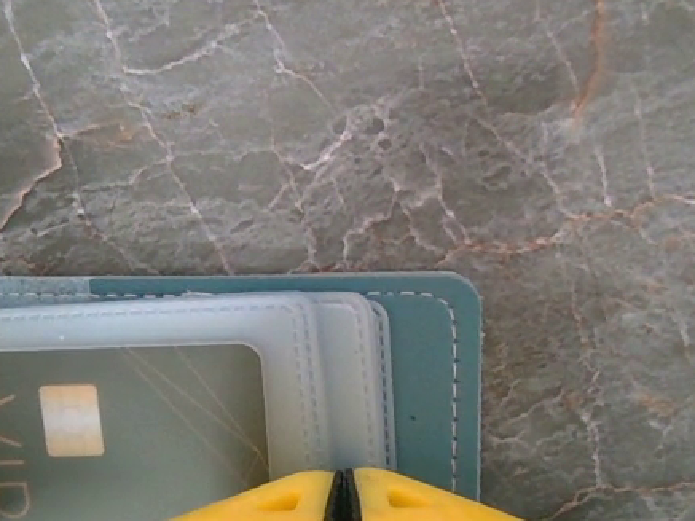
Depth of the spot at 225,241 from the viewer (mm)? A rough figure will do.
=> 94 millimeters.
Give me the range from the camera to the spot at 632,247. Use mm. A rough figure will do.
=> 85 millimeters.
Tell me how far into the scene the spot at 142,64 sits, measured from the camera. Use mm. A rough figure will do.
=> 91 millimeters.
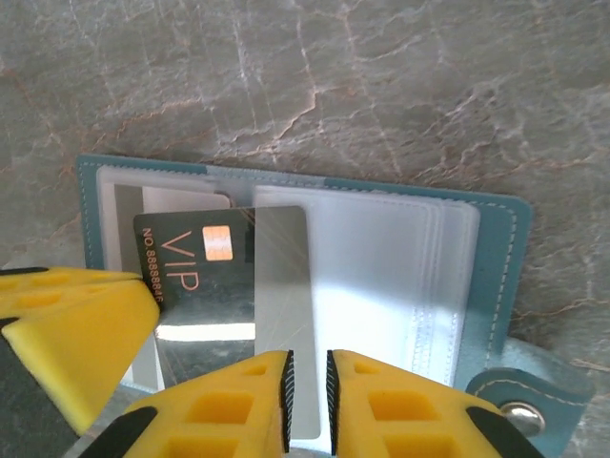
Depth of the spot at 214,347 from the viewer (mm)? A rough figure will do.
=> 128 millimeters.
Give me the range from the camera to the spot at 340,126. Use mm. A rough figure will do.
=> 114 millimeters.
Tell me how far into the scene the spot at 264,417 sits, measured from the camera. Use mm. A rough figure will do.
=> 60 millimeters.
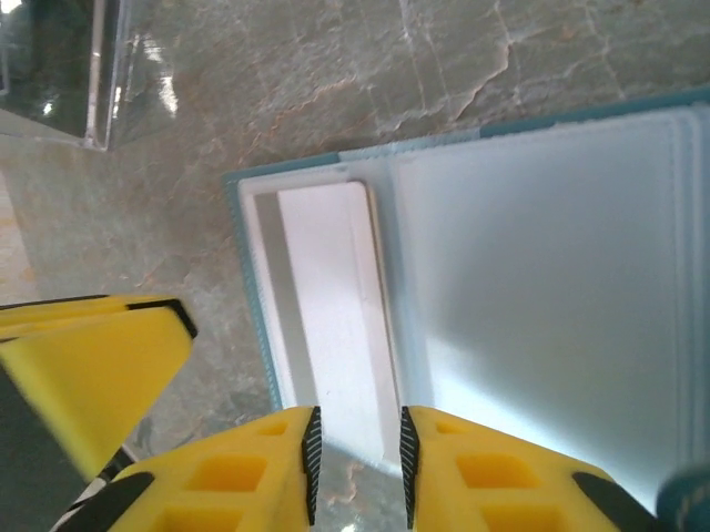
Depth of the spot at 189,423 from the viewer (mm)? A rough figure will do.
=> 275 millimeters.
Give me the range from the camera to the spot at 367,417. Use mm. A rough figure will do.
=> 143 millimeters.
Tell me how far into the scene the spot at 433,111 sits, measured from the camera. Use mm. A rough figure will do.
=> 102 millimeters.
